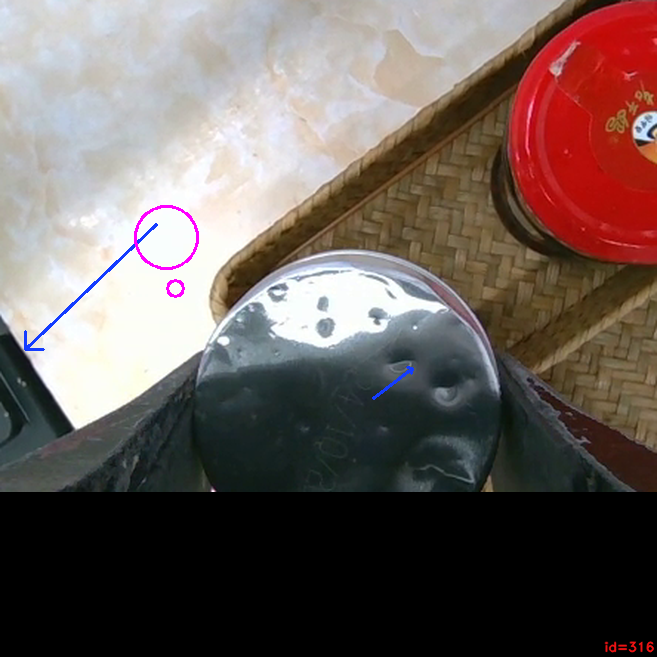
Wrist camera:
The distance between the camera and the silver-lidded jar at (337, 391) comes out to 4.5 inches.
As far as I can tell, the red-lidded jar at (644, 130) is 6.0 inches from the camera.
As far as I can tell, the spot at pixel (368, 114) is 12.1 inches from the camera.
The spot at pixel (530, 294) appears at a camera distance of 11.5 inches.
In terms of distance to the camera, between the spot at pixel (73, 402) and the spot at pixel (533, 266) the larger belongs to the spot at pixel (73, 402).
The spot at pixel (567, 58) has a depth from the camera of 6.2 inches.
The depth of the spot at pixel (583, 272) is 11.3 inches.
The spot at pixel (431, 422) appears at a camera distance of 4.4 inches.
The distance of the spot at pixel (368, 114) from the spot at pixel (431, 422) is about 8.6 inches.
